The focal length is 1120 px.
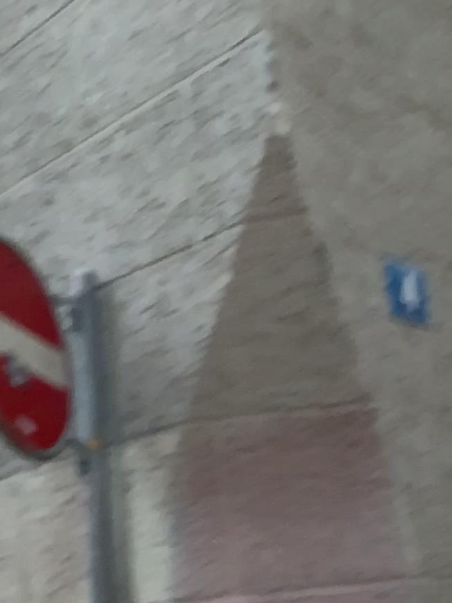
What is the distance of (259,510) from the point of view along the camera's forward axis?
2.71 meters

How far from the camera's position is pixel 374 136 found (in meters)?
3.12

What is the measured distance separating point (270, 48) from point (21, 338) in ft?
3.07

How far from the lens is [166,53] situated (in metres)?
3.01

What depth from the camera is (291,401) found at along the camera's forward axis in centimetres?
271

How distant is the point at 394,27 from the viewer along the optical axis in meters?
3.38

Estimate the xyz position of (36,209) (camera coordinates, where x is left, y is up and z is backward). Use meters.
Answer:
(0.55, 0.26, -3.35)

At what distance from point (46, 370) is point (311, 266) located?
27.9 inches

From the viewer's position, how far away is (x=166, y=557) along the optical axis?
9.00 ft

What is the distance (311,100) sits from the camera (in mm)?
2926

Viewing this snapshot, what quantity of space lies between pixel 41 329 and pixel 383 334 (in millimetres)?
880

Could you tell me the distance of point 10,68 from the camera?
357 cm

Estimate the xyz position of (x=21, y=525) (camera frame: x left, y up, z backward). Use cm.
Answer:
(58, -63, -317)

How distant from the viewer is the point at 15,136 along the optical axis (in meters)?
3.50

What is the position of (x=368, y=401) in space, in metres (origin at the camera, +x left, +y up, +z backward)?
(-0.35, -0.25, -2.74)
